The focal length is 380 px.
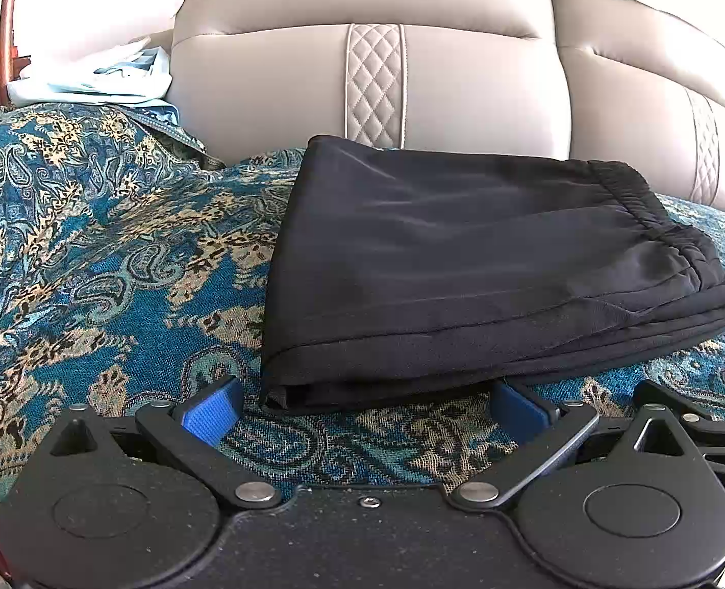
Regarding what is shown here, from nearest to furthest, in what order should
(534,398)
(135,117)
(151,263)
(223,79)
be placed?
(534,398), (151,263), (135,117), (223,79)

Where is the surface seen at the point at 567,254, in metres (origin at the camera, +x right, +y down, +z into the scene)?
(0.112, -0.021, 0.185)

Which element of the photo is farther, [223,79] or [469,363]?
[223,79]

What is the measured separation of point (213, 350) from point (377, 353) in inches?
3.21

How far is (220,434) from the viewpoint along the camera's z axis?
11.2cm

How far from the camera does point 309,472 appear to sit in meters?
0.121

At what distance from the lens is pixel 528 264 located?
17.8 centimetres

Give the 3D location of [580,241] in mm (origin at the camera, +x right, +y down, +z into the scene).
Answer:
(130, -31, 198)

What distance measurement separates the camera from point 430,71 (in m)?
0.472

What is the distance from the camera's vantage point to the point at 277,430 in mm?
135

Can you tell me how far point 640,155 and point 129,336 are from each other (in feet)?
2.387

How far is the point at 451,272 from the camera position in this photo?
17.2 cm

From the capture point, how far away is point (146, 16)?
63.3 centimetres

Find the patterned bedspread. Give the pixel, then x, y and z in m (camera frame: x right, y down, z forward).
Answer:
(91, 254), at (-0.225, -0.032, 0.255)

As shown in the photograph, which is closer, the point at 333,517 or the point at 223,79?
the point at 333,517

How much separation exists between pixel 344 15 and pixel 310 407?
0.592 metres

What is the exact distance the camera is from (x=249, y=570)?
0.137 feet

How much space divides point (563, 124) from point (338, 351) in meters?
0.575
